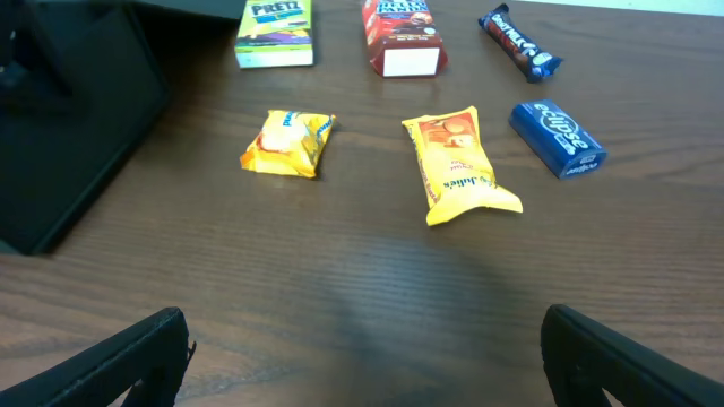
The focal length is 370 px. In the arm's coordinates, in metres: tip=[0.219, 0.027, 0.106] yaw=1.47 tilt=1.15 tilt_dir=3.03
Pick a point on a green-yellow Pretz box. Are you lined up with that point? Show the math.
Green-yellow Pretz box: pixel (275, 29)
Where the gripper would land if it went straight down: below the picture
Error right in the picture ≈ -0.087 m
Error up in the picture ≈ 0.355 m
Picture right, in the arm's axes = (cos(yaw), sin(yaw)) = (cos(1.47), sin(1.47)) = (0.101, 0.995)
Picture up, in the arm's axes = (-sin(yaw), cos(yaw)) = (-0.995, 0.101)
Move = error right * picture right + error up * picture up = -0.087 * (0.101, 0.995) + 0.355 * (-0.995, 0.101) = (-0.362, -0.051) m
Target = tip + move = (0.219, 0.027) + (-0.362, -0.051) = (-0.143, -0.024) m
Distance to move = sqrt((-0.362)^2 + (-0.051)^2) = 0.366 m
Lined up (within 0.02 m)? 0.366 >= 0.02, so no
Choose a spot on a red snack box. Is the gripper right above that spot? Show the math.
Red snack box: pixel (405, 49)
Where the gripper would land if it went straight down: below the picture
Error right in the picture ≈ 0.047 m
Error up in the picture ≈ 0.313 m
Picture right, in the arm's axes = (cos(yaw), sin(yaw)) = (cos(1.47), sin(1.47)) = (0.101, 0.995)
Picture up, in the arm's axes = (-sin(yaw), cos(yaw)) = (-0.995, 0.101)
Move = error right * picture right + error up * picture up = 0.047 * (0.101, 0.995) + 0.313 * (-0.995, 0.101) = (-0.307, 0.078) m
Target = tip + move = (0.219, 0.027) + (-0.307, 0.078) = (-0.088, 0.105) m
Distance to move = sqrt((-0.307)^2 + 0.078^2) = 0.317 m
Lined up (within 0.02 m)? 0.317 >= 0.02, so no
